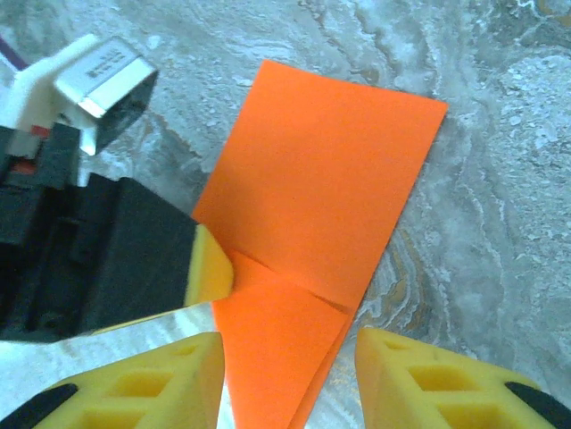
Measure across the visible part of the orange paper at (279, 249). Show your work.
Physical size ≈ 15.1 cm
Edge pixels: (227, 366), (355, 84)
Apparent size = √((355 − 227)² + (366 − 84)²) = 310 px
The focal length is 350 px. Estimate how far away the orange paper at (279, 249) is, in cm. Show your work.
Distance = focal length × physical size / apparent size = 350 × 15.1 / 310 = 17.0 cm
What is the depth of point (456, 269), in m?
0.140
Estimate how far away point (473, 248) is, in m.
0.139
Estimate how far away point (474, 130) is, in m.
0.146
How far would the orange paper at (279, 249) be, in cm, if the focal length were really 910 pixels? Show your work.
Distance = focal length × physical size / apparent size = 910 × 15.1 / 310 = 44.3 cm
